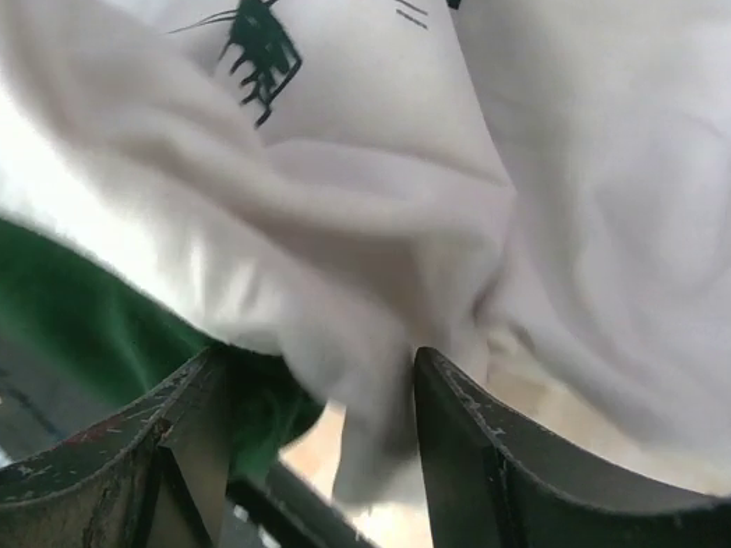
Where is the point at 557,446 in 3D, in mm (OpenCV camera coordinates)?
(27, 25, 87)

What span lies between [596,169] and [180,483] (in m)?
0.14

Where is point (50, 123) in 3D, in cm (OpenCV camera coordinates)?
(-6.2, -3.0, 11.5)

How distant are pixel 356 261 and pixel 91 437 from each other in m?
0.07

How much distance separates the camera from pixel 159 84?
12.9 centimetres

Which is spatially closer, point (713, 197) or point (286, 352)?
point (286, 352)

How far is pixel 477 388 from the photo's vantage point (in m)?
0.11

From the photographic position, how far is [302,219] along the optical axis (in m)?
0.13

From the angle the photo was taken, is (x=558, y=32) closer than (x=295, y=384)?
No

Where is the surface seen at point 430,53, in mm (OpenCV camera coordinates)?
(16, -54, 148)

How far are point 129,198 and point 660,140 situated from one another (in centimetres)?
14.0

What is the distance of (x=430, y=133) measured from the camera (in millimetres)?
149

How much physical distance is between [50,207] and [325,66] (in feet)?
0.24

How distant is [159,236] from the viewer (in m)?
0.12

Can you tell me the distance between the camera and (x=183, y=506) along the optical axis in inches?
3.73

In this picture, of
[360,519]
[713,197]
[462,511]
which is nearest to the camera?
[462,511]

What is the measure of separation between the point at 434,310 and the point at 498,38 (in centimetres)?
9.1

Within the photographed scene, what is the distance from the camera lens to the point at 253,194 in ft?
0.42

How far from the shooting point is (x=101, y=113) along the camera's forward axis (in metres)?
0.12

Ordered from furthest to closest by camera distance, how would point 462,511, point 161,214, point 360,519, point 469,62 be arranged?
point 360,519 → point 469,62 → point 161,214 → point 462,511

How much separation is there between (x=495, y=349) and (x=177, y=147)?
0.11 metres

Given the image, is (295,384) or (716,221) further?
(716,221)

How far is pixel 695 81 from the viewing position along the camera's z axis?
163mm
